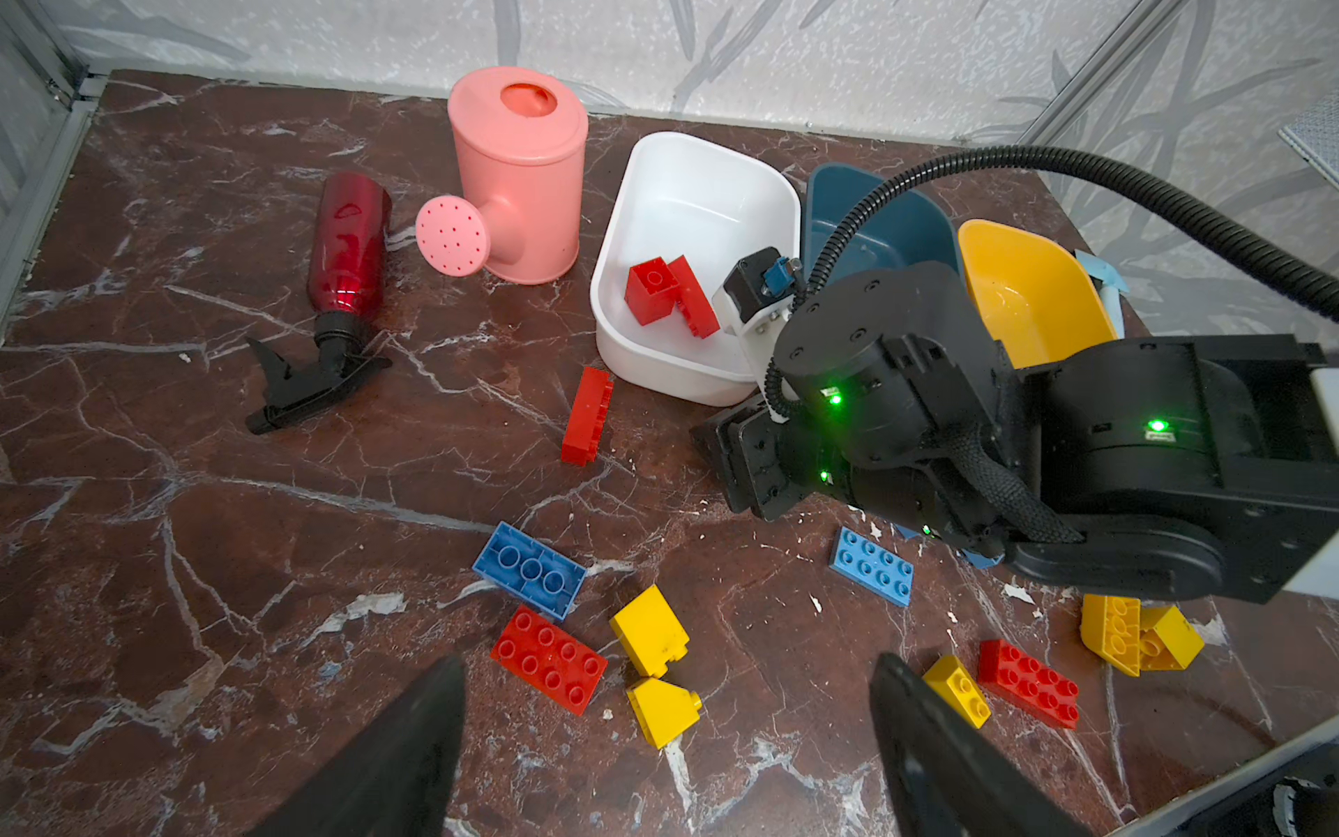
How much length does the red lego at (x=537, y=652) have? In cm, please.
about 6.4cm
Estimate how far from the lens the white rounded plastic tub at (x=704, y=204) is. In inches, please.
about 19.4in
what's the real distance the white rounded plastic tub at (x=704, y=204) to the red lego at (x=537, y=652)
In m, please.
about 0.418m
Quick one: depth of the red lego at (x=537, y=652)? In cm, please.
about 28.1cm
